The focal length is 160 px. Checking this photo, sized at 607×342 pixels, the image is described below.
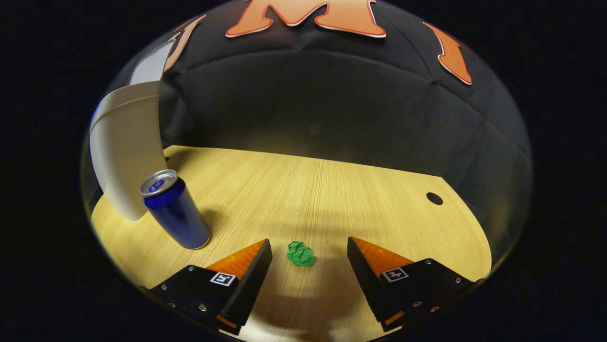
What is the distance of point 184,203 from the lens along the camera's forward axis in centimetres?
11.7

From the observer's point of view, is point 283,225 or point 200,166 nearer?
point 283,225

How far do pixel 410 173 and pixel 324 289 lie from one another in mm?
445

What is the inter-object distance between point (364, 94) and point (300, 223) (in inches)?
12.47

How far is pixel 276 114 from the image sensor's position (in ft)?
1.094

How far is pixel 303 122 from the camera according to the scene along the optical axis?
0.342 m

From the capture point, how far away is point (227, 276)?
65mm

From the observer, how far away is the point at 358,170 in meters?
0.385

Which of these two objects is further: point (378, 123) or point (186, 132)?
point (186, 132)

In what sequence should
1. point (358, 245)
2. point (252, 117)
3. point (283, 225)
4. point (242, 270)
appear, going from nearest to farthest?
point (242, 270), point (358, 245), point (283, 225), point (252, 117)

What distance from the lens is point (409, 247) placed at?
0.175 metres

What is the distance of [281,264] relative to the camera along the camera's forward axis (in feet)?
0.500

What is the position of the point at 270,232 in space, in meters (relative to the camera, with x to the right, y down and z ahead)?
(-0.048, 0.091, 0.196)

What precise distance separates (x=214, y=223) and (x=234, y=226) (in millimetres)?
35

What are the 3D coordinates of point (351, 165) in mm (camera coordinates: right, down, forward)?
(131, -31, 406)

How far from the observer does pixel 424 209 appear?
0.846ft

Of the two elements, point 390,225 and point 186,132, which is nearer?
point 390,225

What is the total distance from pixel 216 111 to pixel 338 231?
43.5cm

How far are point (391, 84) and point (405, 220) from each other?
321 mm

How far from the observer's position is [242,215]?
217 millimetres

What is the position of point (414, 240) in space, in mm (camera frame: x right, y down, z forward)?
(188, 126, 187)

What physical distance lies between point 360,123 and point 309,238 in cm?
29.6

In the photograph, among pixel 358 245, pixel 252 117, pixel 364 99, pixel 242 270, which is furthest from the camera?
pixel 252 117
